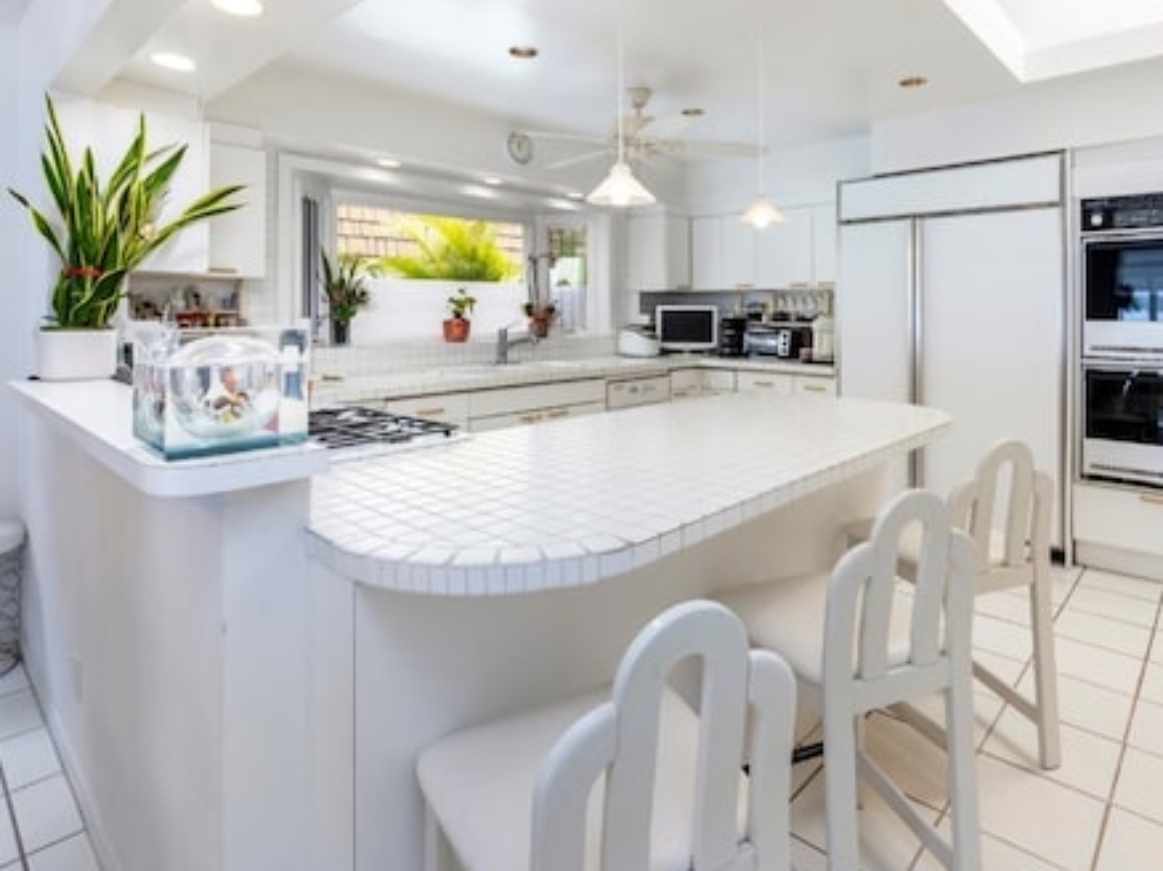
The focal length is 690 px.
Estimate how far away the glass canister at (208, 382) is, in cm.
108.4
